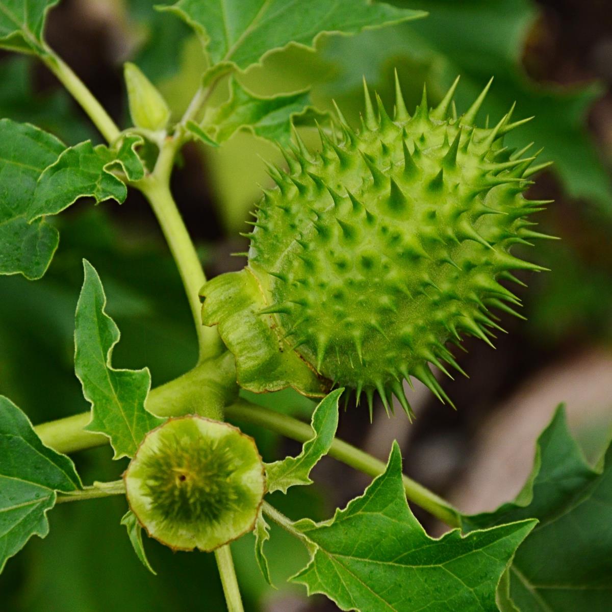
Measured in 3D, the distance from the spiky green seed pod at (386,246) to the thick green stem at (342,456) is 3.5 centimetres.
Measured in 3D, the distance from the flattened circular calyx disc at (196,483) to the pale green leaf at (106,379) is 1.9 centimetres.
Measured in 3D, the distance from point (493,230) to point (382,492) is 3.9 centimetres.
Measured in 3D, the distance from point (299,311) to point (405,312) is 1.5 centimetres.
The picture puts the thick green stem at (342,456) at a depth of 18.5 centimetres.
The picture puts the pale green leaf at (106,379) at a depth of 16.3 centimetres.
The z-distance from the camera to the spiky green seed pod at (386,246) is 16.9 centimetres.
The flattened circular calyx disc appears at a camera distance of 15.8 centimetres.
